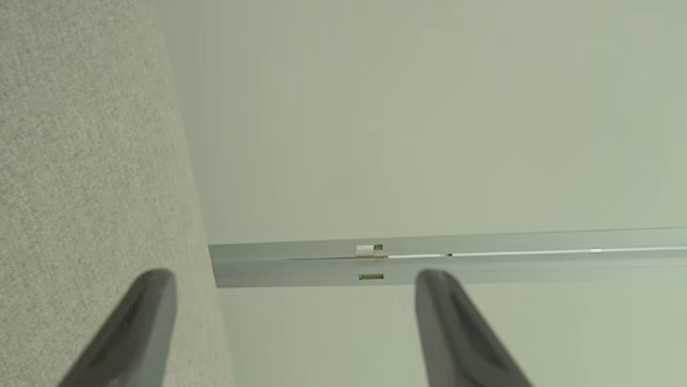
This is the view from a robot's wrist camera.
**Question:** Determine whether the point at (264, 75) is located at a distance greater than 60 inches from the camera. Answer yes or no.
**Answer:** No.

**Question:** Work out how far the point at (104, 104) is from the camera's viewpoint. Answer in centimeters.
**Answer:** Approximately 27.7 centimeters.

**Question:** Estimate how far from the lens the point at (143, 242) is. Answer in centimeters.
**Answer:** Approximately 31.1 centimeters.

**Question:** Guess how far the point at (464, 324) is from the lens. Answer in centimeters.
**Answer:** Approximately 9.2 centimeters.

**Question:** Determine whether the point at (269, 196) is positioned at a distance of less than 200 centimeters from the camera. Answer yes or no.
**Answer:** Yes.

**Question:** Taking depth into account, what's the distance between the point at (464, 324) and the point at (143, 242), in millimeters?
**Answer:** Approximately 252 millimeters.

